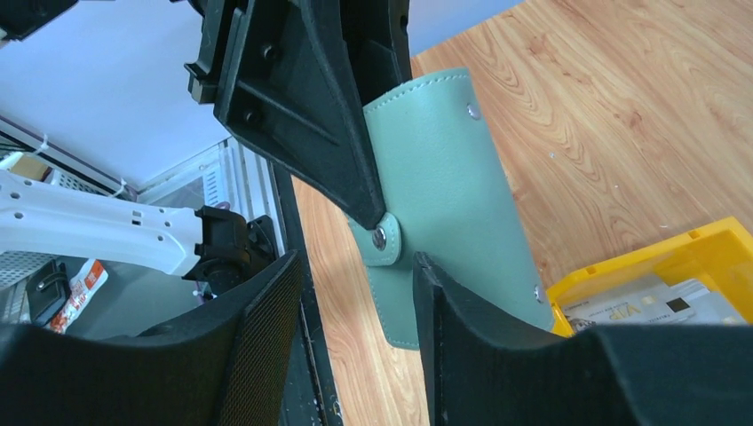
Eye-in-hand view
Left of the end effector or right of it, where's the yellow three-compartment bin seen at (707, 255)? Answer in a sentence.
Aligning the TCP with the yellow three-compartment bin seen at (707, 255) requires a shift to the right.
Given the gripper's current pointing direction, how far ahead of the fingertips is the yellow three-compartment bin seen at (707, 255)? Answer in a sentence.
The remaining forward travel before the fingers are even with the yellow three-compartment bin seen at (707, 255) is 0.114 metres.
